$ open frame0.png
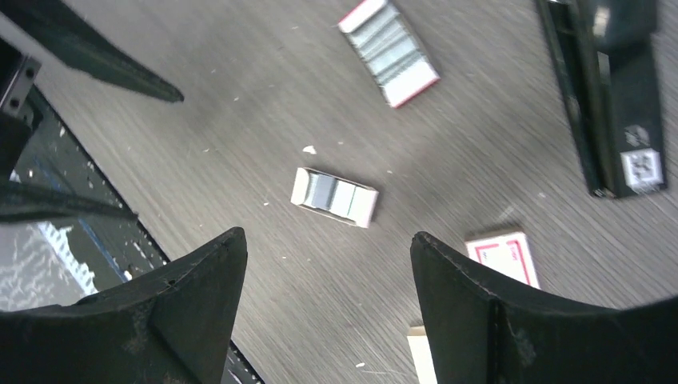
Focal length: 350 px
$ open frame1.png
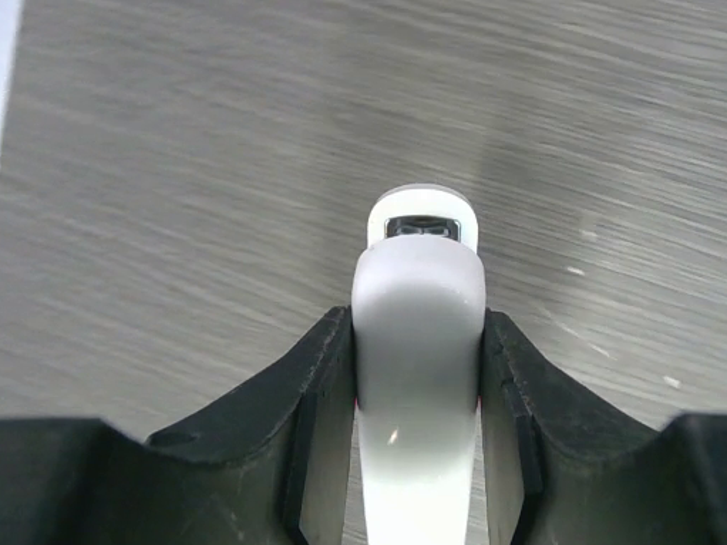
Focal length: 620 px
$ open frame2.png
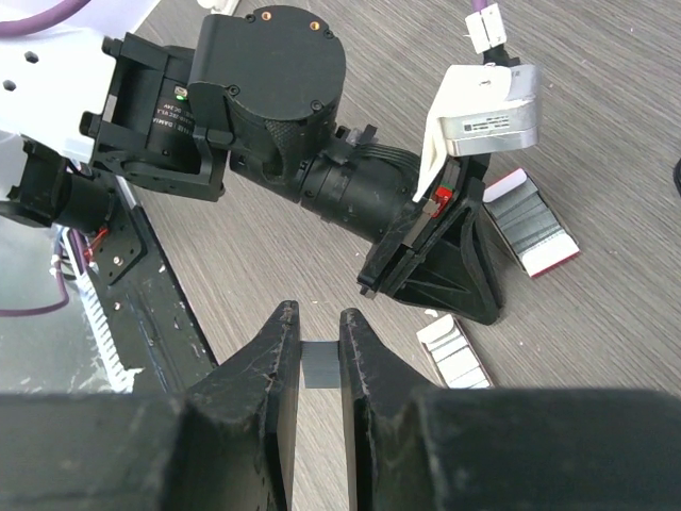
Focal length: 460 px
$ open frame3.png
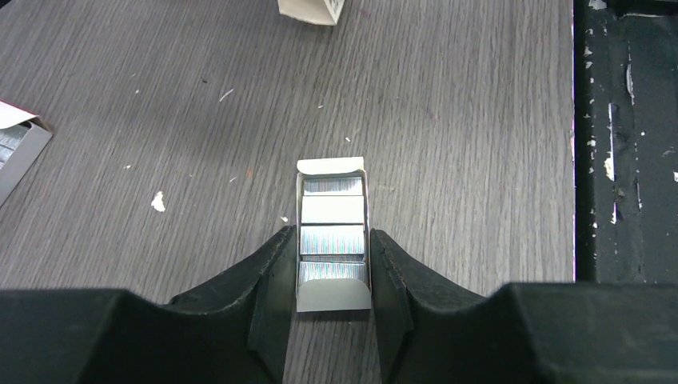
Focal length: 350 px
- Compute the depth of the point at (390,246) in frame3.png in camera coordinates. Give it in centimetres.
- 11.7 centimeters
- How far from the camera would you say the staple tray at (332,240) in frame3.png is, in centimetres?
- 14.0 centimeters
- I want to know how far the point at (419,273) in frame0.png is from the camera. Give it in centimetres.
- 13.5 centimeters
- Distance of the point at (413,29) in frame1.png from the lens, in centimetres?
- 22.1 centimeters
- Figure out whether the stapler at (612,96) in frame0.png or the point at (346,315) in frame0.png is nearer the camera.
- The stapler at (612,96) in frame0.png
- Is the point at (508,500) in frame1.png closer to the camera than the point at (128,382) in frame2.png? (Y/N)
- Y
